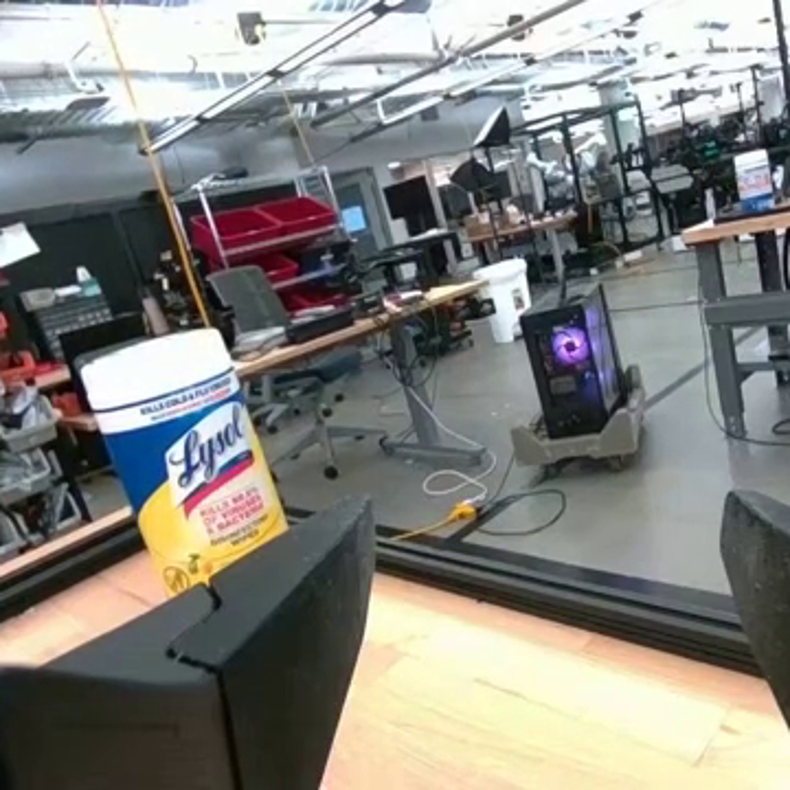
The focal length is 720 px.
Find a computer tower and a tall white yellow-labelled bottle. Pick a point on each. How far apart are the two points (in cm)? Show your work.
Computer tower: at (569, 336), depth ≈ 250.7 cm
Tall white yellow-labelled bottle: at (163, 382), depth ≈ 50.6 cm
Difference across the image ≈ 58.0 cm
Depth difference = 250.7 - 50.6 = 200.1 cm
Straight-line distance = sqrt(difference across the image^2 + depth difference^2) = sqrt(58.0^2 + 200.1^2) = 208.3 cm
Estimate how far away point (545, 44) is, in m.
4.778
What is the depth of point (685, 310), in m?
4.605
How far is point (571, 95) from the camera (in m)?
4.911
